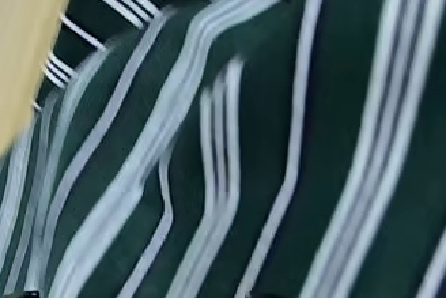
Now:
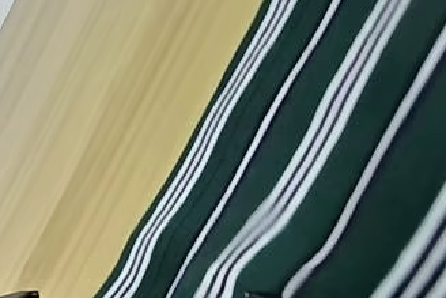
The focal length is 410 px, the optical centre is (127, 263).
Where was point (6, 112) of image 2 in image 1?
out of view
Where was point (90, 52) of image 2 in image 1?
out of view
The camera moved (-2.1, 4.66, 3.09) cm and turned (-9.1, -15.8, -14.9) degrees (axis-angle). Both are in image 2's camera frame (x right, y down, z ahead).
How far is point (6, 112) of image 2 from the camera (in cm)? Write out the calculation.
Match in image 1: out of view, so can't triangulate
Estimated depth ≈ 38.3 cm
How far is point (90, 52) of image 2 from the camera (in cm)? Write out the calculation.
Match in image 1: out of view, so can't triangulate
Estimated depth ≈ 26.8 cm
